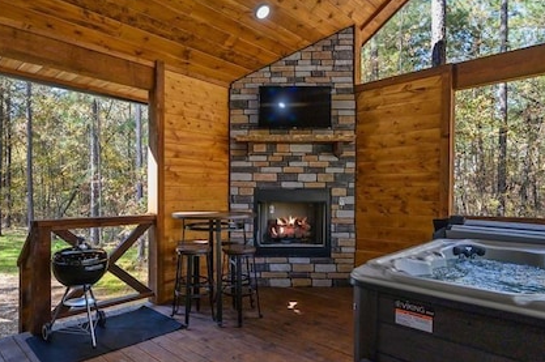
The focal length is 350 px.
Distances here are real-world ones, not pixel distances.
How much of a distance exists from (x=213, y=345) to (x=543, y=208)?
6433 mm

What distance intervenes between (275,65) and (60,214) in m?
9.27

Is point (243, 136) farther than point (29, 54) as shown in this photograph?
Yes

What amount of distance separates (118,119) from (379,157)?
8604 mm

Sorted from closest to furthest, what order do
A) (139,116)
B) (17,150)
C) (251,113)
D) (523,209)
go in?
1. (251,113)
2. (523,209)
3. (139,116)
4. (17,150)

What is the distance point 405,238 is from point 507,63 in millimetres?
1999

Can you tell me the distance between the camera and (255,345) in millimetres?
2667

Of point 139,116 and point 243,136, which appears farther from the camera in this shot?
point 139,116

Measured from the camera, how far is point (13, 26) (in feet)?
8.81

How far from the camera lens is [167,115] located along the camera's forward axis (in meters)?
3.78

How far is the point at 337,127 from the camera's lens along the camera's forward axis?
4.58 m

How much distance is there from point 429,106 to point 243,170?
7.20ft

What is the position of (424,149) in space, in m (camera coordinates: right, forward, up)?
(1.65, 4.16, 0.33)

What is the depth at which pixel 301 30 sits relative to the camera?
423 cm

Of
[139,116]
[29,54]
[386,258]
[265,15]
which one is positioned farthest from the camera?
[139,116]

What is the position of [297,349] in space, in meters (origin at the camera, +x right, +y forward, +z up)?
(0.18, 2.63, -1.28)

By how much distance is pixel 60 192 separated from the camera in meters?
10.3

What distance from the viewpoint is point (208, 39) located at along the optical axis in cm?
366

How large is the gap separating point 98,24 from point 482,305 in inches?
130

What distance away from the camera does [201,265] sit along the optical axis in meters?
4.00

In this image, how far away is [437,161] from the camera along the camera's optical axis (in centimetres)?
406

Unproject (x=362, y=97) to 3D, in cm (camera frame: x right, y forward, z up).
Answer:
(108, 461, 102)

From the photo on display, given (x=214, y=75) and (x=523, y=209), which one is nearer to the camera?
(x=214, y=75)
